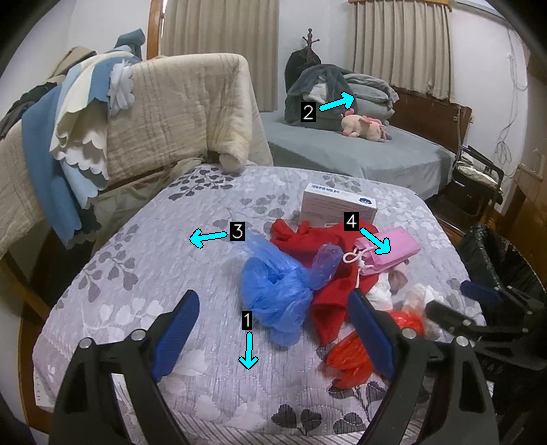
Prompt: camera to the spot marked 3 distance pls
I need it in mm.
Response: 273

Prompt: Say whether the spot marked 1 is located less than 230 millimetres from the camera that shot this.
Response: yep

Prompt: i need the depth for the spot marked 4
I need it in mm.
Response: 188

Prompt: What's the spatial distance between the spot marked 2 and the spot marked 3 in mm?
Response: 1459

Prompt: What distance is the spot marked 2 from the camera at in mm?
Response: 1169

